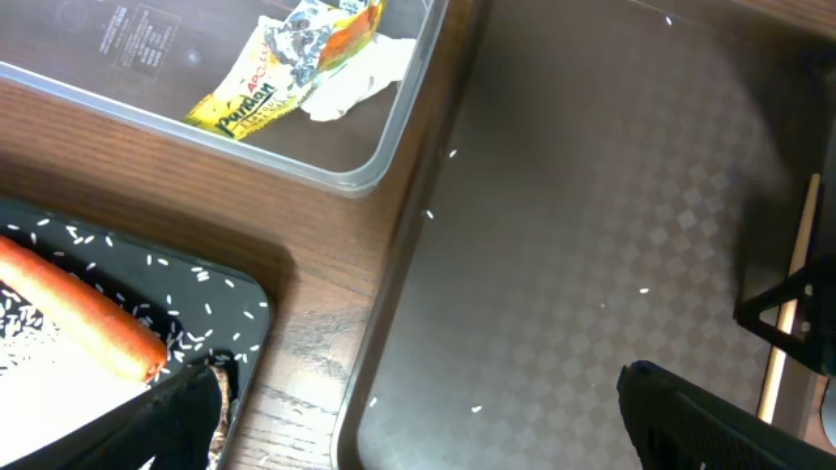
The approach depth from the fingertips to the carrot is about 13 cm.
The approach depth from the fingertips to the snack wrapper at x=297, y=47 is about 21 cm.
Measured sideways from the fingers, the position of the snack wrapper at x=297, y=47 is 7 cm to the left.
Compared with the fingertips, the carrot sits off to the side by 20 cm to the left.
